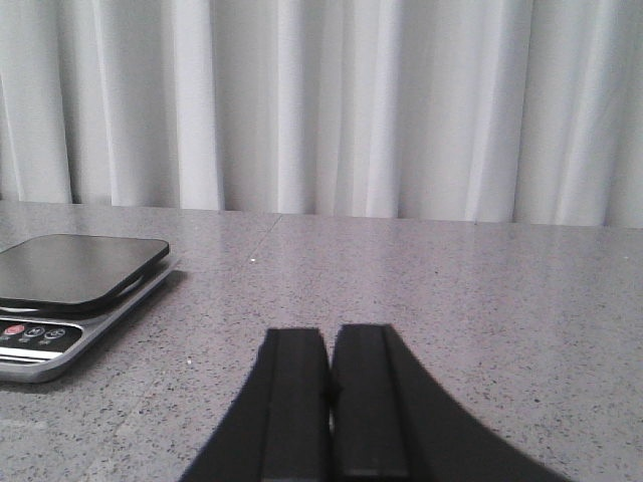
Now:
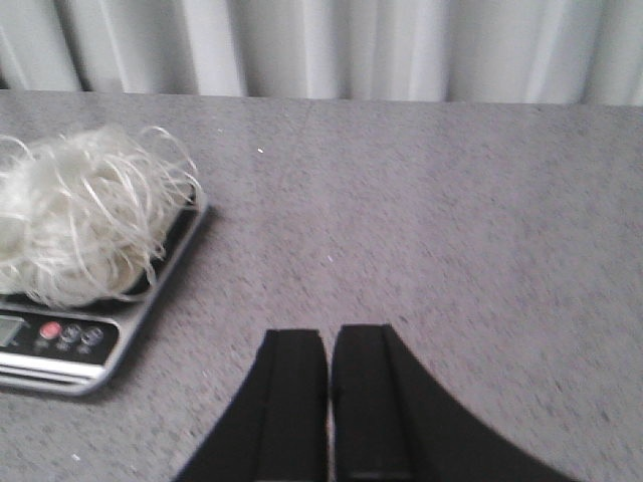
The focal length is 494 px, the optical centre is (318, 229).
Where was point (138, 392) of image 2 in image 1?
[90, 385]
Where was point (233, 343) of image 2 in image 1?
[190, 355]
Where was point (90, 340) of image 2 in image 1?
[52, 336]
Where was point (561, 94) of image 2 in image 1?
[493, 217]
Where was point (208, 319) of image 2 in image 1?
[168, 339]
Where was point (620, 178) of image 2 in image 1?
[545, 263]
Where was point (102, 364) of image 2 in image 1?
[62, 351]
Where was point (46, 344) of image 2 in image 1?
[7, 338]
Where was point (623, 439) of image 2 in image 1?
[557, 418]
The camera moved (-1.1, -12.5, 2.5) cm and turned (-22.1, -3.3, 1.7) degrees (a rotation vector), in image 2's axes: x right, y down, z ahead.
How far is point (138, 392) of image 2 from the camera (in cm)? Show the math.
In image 1: (90, 385)
Lens distortion: small
Corrected for the turn = (90, 385) rotated by (22.1, 3.3, -1.7) degrees = (135, 194)
Parallax in y = 194 - 392 = -198 px
Pixels from centre = 194 - 229 = -35 px
Depth = (focal length × move down - pixels from centre × move ahead) / parallax = (494 × (-12.5) - (-35) × 2.5) / (-198) = (-6175 - (-87.5)) / (-198) = -6087.5 / (-198) = 30.7 cm
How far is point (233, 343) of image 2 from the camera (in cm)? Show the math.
In image 1: (190, 355)
Lens distortion: small
Corrected for the turn = (190, 355) rotated by (22.1, 3.3, -1.7) degrees = (224, 164)
Parallax in y = 164 - 343 = -179 px
Pixels from centre = 164 - 229 = -65 px
Depth = (focal length × move down - pixels from centre × move ahead) / parallax = (494 × (-12.5) - (-65) × 2.5) / (-179) = (-6175 - (-162.5)) / (-179) = -6012.5 / (-179) = 33.6 cm
